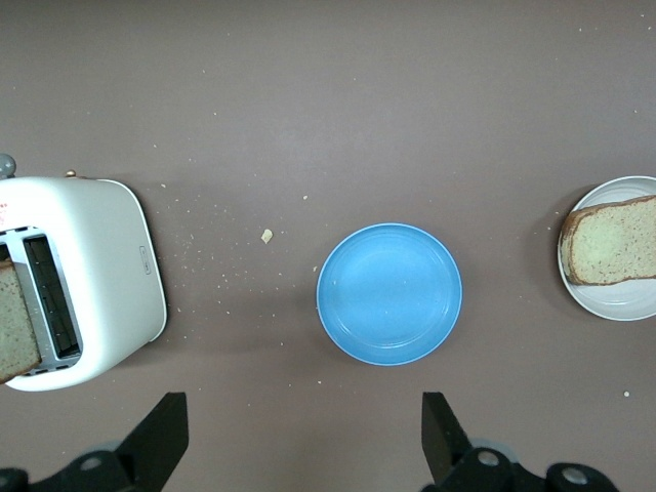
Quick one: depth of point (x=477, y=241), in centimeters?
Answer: I'd say 55.7 centimeters.
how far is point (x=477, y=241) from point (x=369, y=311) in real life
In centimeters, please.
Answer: approx 18.0 centimeters
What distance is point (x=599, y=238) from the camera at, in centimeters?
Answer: It's 52.1 centimeters away.
